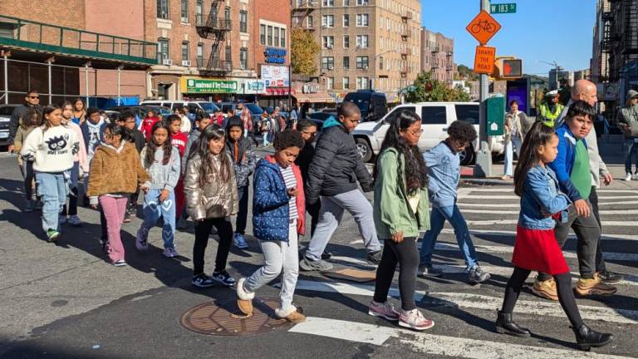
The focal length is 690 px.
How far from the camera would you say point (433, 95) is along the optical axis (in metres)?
59.8

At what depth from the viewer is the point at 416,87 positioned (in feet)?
205

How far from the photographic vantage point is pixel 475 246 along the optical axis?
9.12 m

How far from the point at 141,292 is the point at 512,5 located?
12611mm

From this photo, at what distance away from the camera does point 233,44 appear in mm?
55062

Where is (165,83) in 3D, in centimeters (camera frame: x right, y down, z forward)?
(-1073, -672, 4812)

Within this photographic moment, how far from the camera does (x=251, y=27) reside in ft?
189

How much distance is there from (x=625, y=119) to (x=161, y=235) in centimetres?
1018

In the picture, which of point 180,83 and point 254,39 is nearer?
point 180,83

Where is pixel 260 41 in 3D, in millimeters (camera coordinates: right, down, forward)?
(-5056, -11870, 59344)

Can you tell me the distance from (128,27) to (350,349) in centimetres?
4402

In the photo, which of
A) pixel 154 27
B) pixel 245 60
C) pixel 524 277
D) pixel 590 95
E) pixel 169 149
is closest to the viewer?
pixel 524 277

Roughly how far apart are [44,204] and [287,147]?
15.8ft

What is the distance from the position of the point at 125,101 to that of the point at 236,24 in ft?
71.8

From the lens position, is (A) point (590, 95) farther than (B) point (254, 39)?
No

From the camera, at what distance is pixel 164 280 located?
7.54 metres

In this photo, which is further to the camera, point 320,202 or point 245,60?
point 245,60

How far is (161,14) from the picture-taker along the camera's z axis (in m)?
47.7

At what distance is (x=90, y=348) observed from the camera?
531cm

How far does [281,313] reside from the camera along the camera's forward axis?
586 cm

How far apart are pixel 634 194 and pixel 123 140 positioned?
1019 cm

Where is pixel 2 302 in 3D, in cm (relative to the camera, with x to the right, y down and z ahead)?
(-306, 119, 663)

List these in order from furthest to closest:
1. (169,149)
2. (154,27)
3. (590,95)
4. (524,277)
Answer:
(154,27), (169,149), (590,95), (524,277)
